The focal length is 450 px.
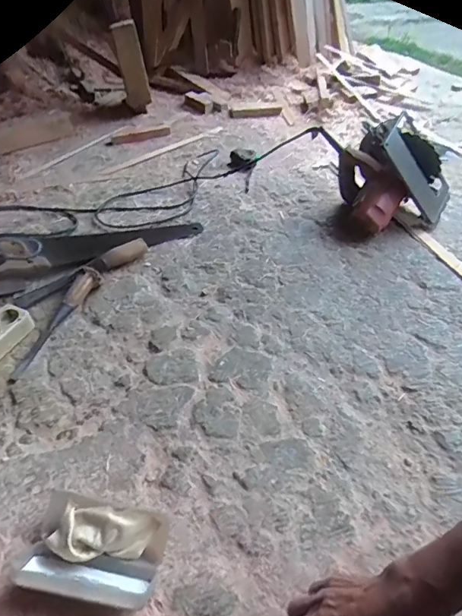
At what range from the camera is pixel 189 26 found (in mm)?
1726

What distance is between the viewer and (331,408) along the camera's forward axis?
0.696m

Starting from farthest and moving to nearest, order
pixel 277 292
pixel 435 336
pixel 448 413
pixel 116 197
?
1. pixel 116 197
2. pixel 277 292
3. pixel 435 336
4. pixel 448 413

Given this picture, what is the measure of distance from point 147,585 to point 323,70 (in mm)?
1739

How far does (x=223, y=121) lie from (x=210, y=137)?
0.133 meters

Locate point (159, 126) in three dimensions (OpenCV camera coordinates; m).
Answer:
(-0.227, -0.573, 1.417)

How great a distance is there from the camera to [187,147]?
1.384 metres

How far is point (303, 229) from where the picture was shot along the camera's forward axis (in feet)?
3.470

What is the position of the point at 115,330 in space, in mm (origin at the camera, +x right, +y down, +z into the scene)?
(-214, 41, 829)

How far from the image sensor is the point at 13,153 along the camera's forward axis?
1.354 m

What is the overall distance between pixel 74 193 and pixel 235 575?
3.254 ft

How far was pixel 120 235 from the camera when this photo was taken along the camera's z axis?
1060 mm

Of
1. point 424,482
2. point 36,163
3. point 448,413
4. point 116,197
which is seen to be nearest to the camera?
point 424,482

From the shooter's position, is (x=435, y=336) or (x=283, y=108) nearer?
(x=435, y=336)

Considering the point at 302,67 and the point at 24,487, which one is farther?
the point at 302,67

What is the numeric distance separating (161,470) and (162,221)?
63.5 centimetres

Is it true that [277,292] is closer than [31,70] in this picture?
Yes

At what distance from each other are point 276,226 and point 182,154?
45.8cm

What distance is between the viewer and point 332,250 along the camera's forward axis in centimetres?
98.5

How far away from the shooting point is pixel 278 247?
998 millimetres

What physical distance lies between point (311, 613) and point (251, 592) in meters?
0.106

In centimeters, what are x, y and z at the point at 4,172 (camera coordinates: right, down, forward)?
(-64.4, -38.4, 127.9)

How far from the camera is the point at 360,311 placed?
84.4 cm
